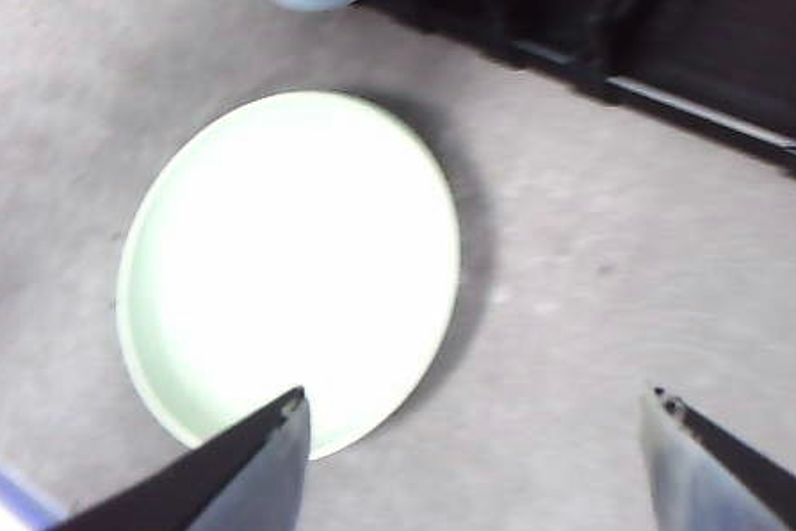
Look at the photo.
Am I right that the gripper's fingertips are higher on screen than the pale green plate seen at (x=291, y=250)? no
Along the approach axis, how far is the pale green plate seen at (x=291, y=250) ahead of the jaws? 303 millimetres
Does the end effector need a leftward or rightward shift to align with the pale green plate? left
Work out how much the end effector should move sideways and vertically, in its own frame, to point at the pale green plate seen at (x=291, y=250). left by 110 millimetres, down by 89 millimetres
